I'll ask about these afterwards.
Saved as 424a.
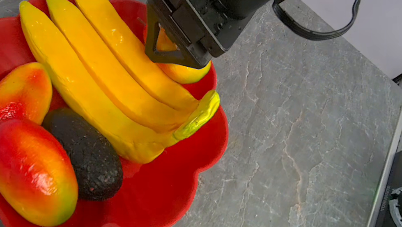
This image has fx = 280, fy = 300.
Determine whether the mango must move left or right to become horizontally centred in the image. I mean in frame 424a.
Right.
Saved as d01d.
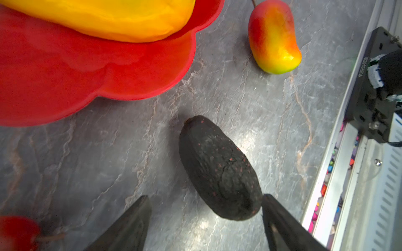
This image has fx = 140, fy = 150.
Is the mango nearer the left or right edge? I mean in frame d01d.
Right.
